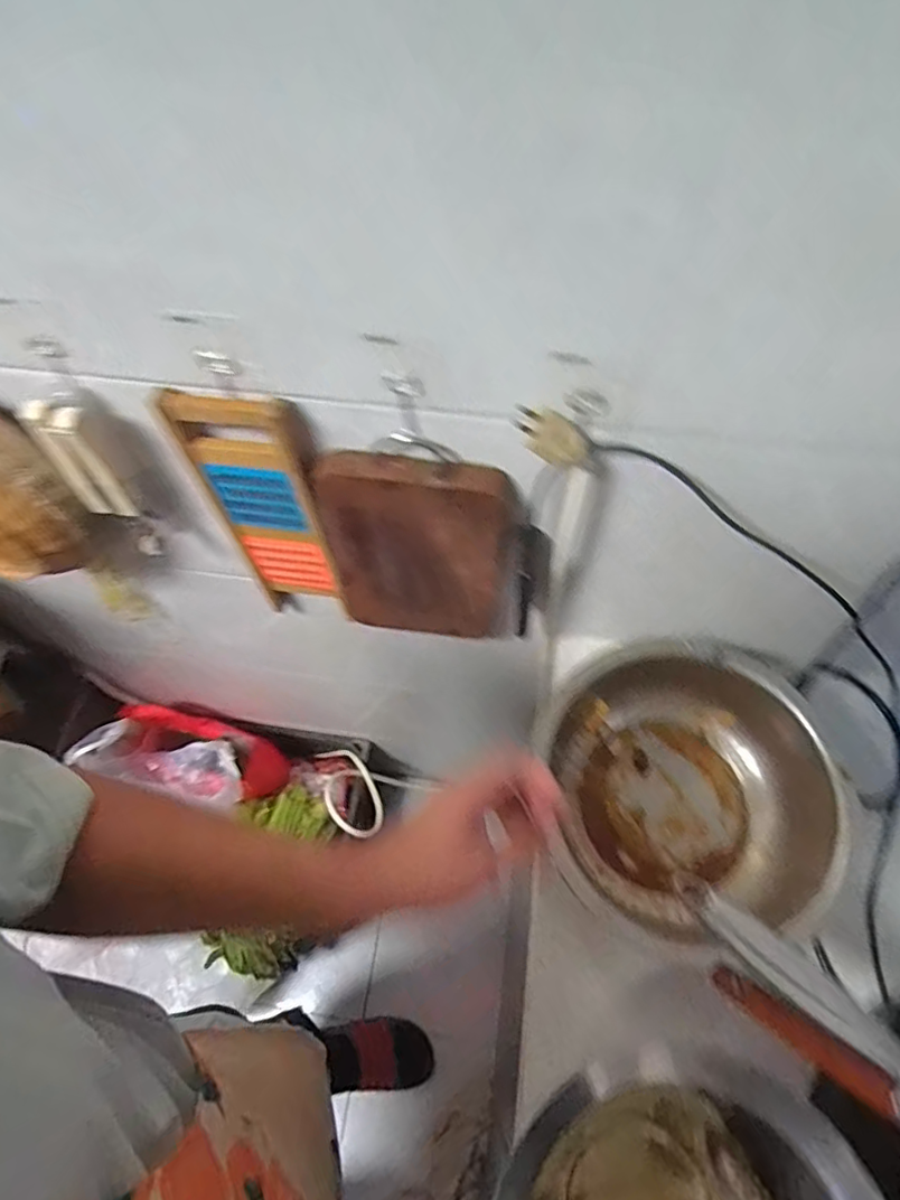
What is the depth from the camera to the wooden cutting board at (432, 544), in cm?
64.1
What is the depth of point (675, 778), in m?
0.584
